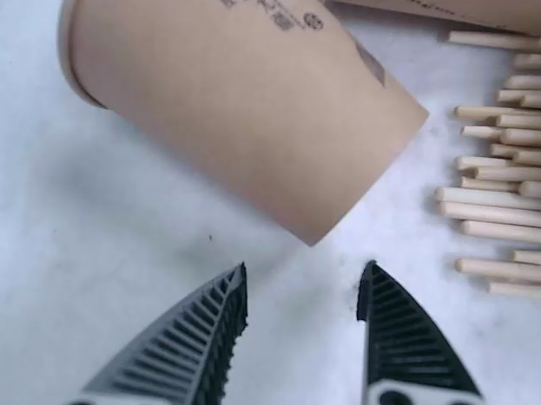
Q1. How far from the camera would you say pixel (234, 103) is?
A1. About 3.9 inches

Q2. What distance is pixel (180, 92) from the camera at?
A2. About 4.1 inches

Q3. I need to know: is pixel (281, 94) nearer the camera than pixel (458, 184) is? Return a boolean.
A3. True

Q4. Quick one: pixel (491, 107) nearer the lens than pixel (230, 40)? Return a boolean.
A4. False

